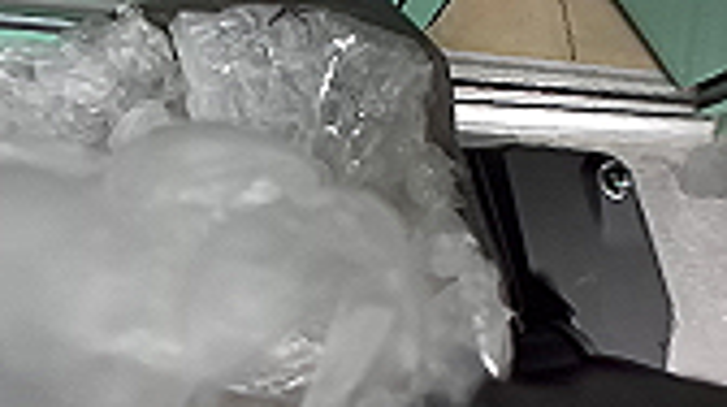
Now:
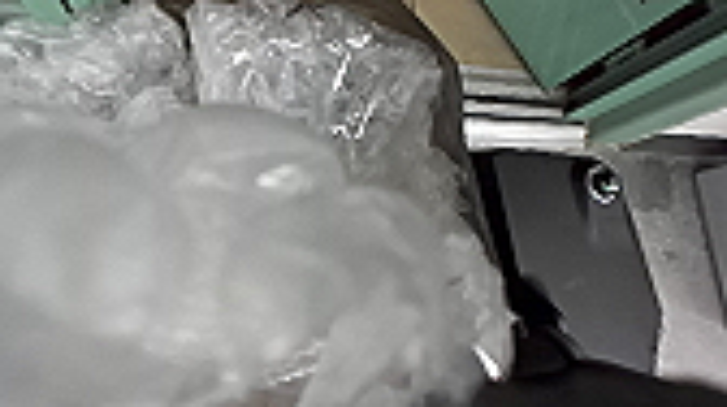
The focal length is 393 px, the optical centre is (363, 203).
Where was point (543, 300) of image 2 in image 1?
[555, 297]
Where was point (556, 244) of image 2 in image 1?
[567, 241]
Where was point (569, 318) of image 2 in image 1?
[581, 314]
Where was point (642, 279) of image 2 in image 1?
[654, 274]
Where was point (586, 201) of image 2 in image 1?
[599, 197]
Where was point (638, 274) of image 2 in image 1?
[650, 269]
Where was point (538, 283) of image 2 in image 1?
[550, 280]
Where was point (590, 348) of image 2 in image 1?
[603, 344]
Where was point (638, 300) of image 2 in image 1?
[650, 296]
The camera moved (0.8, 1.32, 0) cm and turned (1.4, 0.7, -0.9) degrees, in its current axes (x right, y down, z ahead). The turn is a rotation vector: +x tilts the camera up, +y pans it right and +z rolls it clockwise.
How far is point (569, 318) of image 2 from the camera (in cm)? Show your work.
In image 1: (581, 314)
Lens distortion: small
Corrected for the turn = (581, 314) rotated by (-1.4, -0.7, 0.9) degrees = (574, 327)
Shift in y = 327 - 318 = 9 px, too small to triangulate
Depth ≈ 52.6 cm
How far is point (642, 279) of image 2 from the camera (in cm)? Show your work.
In image 1: (654, 274)
Lens distortion: small
Corrected for the turn = (654, 274) rotated by (-1.4, -0.7, 0.9) degrees = (647, 288)
Shift in y = 288 - 279 = 9 px, too small to triangulate
Depth ≈ 58.3 cm
